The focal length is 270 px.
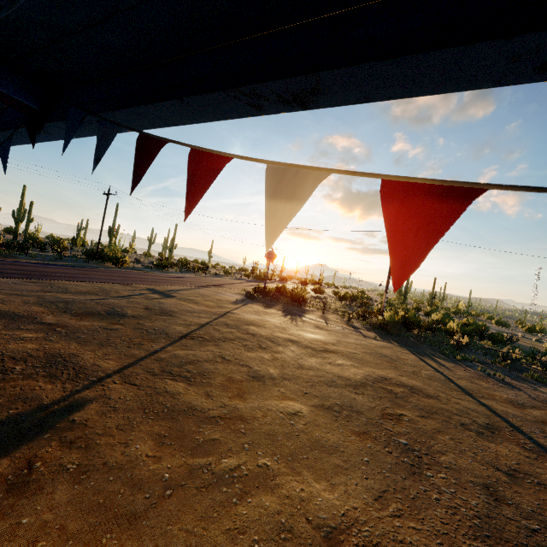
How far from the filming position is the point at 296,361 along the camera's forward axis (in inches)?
392

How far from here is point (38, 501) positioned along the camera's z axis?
3230 millimetres

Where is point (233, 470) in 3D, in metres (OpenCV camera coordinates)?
(-0.62, 3.06, 4.25)

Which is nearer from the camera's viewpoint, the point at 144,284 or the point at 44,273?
the point at 44,273

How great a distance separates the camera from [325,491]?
416 cm

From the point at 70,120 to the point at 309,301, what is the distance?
3106 cm

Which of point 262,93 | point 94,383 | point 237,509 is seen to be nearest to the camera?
point 262,93

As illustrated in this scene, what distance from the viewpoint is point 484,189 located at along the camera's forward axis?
2.68ft

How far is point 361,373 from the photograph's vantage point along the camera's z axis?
9.77 m

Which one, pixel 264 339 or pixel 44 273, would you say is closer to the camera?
pixel 264 339

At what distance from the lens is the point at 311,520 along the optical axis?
3604 mm

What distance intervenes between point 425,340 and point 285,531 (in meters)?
19.8

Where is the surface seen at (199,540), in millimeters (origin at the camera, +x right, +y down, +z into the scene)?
(-839, 3033, 3105)

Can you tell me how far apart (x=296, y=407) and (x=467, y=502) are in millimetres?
3426

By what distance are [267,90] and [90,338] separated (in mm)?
9553

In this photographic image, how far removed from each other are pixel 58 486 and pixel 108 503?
73 cm

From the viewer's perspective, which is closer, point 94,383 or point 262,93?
point 262,93

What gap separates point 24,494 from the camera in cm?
329

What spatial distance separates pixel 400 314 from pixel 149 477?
2470 centimetres

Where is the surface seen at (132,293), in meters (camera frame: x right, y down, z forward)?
(-8.22, 1.17, 15.90)

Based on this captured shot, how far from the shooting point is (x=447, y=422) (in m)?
7.31

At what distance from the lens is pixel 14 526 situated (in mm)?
2914

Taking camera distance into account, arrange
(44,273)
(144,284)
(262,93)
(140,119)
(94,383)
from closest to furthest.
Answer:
(262,93) < (140,119) < (94,383) < (44,273) < (144,284)
